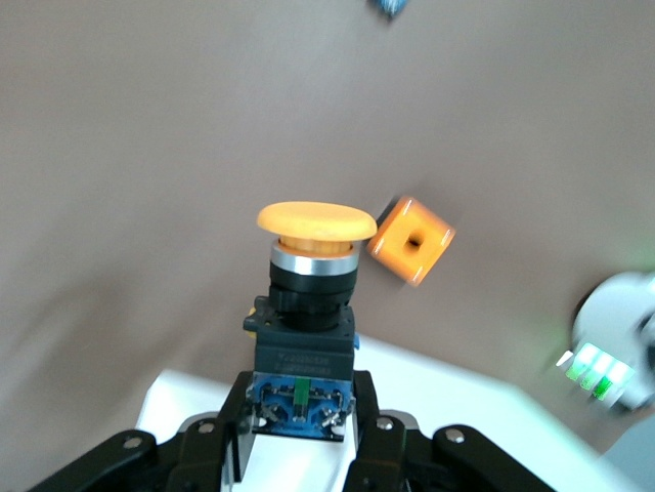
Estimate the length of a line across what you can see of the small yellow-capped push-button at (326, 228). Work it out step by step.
Actual size ≈ 3.9 cm
Endpoints: (262, 228), (376, 228)
Apparent size = 376 − 262 = 114 px
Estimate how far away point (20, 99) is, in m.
0.462
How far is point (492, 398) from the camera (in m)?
0.617
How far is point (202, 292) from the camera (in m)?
0.537
